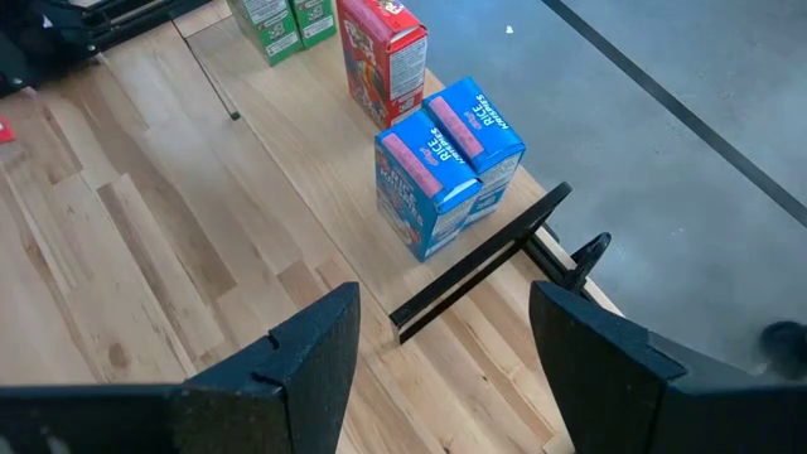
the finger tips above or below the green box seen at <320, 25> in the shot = below
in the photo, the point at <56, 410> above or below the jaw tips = below
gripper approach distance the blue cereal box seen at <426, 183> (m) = 0.162
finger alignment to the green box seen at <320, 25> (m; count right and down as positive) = [-0.110, -0.105]
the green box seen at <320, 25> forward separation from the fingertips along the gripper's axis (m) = 0.396
